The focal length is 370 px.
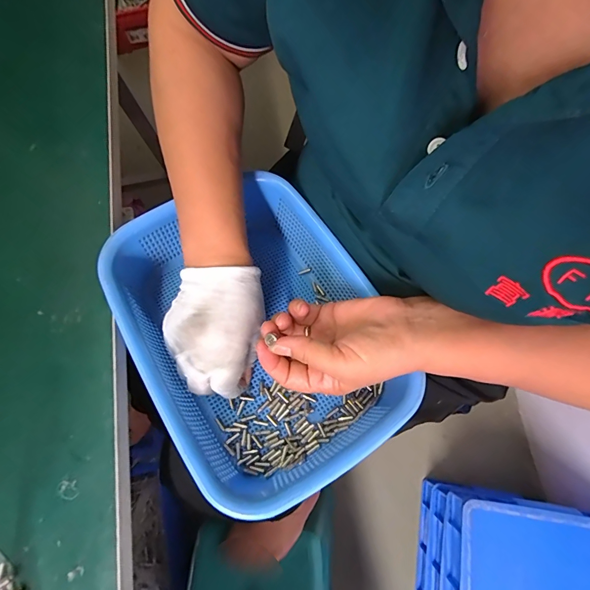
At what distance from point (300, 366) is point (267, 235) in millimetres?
172

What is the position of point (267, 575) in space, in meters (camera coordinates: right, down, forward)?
(-0.047, 0.479, 0.630)

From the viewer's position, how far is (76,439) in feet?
1.006

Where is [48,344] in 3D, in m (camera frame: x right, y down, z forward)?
(-0.222, 0.045, 0.333)

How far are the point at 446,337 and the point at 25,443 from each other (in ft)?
1.155

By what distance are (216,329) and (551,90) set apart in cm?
25.4

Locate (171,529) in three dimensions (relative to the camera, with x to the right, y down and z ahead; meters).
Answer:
(-0.262, 0.496, 0.782)

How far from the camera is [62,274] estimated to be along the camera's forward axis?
349mm

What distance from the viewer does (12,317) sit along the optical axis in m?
0.343

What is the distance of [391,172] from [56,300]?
0.313 meters

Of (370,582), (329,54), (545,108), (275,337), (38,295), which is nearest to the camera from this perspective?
(545,108)

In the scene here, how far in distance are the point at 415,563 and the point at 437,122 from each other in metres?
1.031

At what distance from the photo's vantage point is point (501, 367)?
0.281 metres

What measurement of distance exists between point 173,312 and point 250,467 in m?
0.158

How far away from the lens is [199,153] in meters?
0.313

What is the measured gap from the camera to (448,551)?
0.704 meters

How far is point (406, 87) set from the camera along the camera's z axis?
189mm

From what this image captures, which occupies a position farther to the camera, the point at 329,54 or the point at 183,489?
the point at 183,489

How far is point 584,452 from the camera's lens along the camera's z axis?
2.507 feet

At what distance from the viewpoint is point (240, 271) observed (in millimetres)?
325

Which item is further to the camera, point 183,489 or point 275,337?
point 183,489

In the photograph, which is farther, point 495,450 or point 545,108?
point 495,450

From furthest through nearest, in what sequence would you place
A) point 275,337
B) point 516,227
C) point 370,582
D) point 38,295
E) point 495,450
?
point 495,450, point 370,582, point 38,295, point 275,337, point 516,227
